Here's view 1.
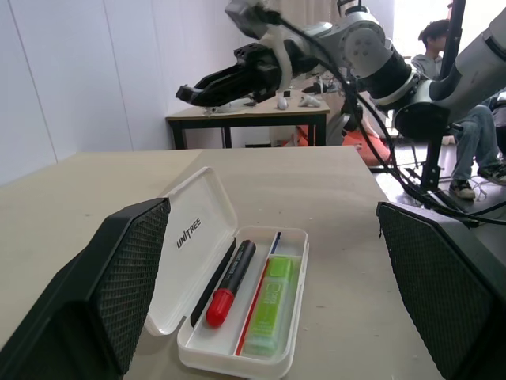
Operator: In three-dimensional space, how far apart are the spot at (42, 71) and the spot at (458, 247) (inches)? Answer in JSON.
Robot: {"result_in": 36.8}
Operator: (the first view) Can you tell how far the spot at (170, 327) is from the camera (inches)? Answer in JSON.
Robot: {"result_in": 8.8}
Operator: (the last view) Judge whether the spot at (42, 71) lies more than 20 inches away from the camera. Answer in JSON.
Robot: {"result": true}
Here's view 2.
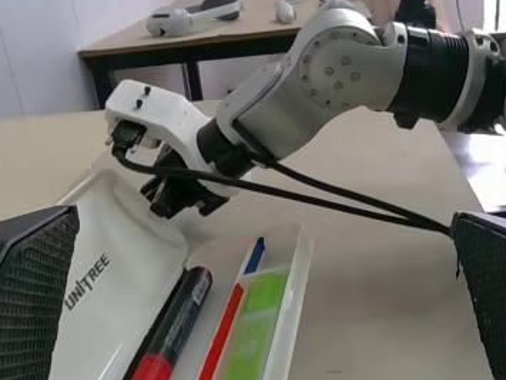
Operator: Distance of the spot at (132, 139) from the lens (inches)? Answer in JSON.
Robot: {"result_in": 15.1}
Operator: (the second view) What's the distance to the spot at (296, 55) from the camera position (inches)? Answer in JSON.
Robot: {"result_in": 13.6}
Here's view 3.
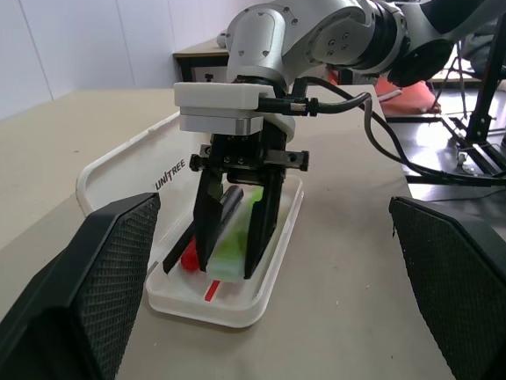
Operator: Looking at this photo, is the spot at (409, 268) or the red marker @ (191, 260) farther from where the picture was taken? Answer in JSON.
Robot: {"result": "red marker @ (191, 260)"}
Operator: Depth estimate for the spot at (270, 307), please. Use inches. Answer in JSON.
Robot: {"result_in": 8.6}
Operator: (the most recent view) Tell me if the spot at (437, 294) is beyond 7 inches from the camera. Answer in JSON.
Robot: {"result": false}
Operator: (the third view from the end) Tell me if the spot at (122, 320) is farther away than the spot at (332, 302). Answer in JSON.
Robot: {"result": false}
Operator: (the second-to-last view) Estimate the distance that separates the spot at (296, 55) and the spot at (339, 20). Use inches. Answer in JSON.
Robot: {"result_in": 1.3}
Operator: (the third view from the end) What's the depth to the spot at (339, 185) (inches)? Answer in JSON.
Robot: {"result_in": 20.4}
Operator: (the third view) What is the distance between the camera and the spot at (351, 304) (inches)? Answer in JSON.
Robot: {"result_in": 8.7}
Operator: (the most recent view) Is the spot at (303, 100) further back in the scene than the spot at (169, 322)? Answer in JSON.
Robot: {"result": false}
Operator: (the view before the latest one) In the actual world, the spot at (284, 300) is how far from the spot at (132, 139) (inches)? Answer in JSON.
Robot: {"result_in": 6.3}
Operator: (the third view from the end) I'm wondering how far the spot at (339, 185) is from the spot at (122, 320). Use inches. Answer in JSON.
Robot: {"result_in": 19.0}
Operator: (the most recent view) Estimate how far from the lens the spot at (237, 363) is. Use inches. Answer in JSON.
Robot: {"result_in": 7.4}
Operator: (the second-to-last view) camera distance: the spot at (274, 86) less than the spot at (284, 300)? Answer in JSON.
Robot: {"result": false}
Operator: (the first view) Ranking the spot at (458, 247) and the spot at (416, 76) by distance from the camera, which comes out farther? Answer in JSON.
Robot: {"result": "spot at (416, 76)"}
